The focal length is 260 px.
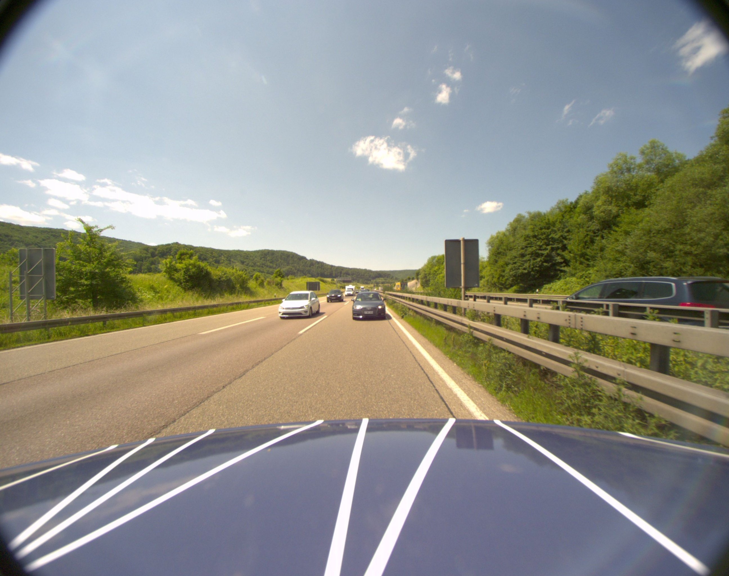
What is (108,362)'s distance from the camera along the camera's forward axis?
21.5ft

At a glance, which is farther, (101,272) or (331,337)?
(101,272)

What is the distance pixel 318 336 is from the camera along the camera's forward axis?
918 cm

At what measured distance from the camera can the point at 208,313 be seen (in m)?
18.5

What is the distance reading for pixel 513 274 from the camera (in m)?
39.9

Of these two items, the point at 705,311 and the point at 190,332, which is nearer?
the point at 705,311

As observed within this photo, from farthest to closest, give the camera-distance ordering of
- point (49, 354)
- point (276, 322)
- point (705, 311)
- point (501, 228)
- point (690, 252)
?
point (501, 228), point (690, 252), point (276, 322), point (49, 354), point (705, 311)

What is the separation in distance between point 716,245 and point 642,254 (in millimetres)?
4381

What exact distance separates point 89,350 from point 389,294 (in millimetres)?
26290

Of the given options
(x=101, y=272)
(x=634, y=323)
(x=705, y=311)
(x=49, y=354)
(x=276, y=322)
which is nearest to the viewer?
(x=634, y=323)

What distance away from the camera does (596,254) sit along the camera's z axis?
28.8 m

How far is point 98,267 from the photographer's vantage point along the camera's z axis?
1573 centimetres

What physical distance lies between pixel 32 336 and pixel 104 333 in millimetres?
1953

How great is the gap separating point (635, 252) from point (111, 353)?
32451 mm

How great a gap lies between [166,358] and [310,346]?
370 centimetres

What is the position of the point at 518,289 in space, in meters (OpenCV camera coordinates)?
(23.81, -0.15, 40.05)

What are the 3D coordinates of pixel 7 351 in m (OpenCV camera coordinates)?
(-11.21, 1.90, 8.00)

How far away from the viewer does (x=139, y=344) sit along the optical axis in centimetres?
880

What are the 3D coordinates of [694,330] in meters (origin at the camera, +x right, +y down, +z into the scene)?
(4.80, 0.58, 3.73)

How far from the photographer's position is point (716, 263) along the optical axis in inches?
694

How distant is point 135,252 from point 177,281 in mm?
8219

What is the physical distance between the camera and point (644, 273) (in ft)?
70.4

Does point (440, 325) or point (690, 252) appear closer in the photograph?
point (440, 325)
